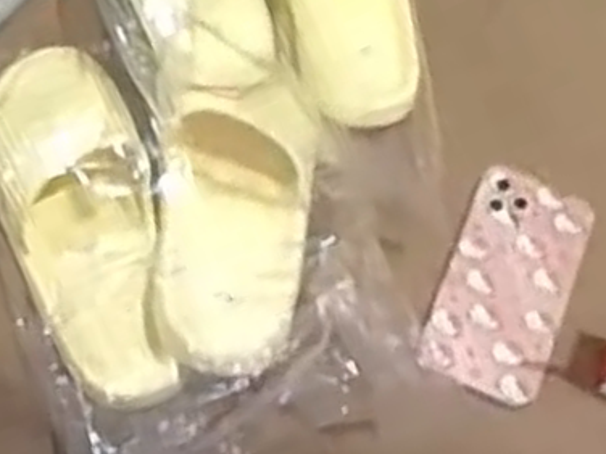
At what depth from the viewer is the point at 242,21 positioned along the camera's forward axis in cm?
70.6

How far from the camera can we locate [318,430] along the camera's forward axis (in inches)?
28.11

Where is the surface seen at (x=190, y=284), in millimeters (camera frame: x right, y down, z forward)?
(-67, 34, 680)

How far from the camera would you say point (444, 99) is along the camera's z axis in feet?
3.622

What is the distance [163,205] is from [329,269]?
11.5 cm

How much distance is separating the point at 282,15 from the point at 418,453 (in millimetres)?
289

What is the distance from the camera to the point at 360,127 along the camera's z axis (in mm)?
787

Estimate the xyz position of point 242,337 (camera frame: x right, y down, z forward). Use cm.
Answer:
(-3.6, 6.6, 68.4)

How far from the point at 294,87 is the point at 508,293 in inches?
7.65

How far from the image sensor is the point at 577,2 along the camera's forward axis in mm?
1049

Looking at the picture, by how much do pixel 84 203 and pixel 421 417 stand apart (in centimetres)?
26.1

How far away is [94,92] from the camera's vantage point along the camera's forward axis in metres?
0.759

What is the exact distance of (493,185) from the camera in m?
0.800

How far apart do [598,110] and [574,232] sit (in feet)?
0.984

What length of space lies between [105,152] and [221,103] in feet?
0.262

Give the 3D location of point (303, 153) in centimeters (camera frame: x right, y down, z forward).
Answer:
(0.0, -4.7, 74.8)

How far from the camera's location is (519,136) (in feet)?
3.603

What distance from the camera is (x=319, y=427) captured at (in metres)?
0.713
